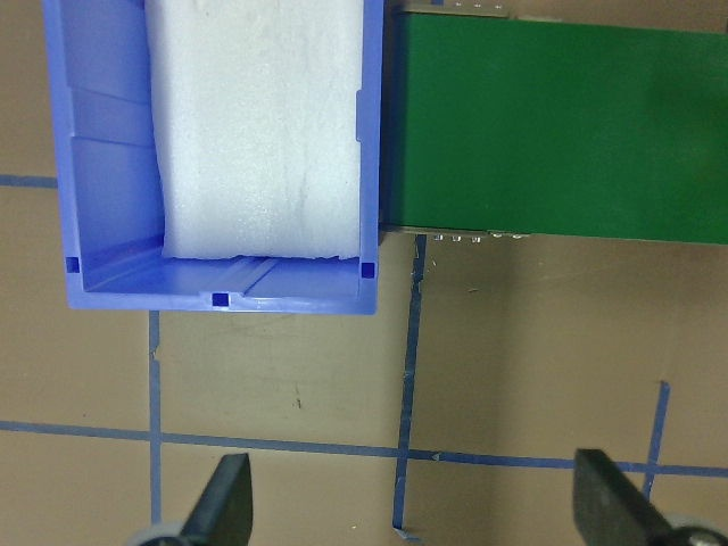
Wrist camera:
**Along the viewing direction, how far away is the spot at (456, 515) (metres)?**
The camera is 0.515 m from the spot at (456, 515).

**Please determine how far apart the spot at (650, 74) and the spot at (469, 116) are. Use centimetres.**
Somewhere around 12.9 cm.

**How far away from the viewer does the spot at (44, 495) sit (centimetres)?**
51.9 cm.

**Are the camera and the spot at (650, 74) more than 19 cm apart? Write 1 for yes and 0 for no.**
1

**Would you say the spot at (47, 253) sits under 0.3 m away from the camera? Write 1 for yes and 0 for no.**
0

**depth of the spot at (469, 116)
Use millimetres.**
389 mm.

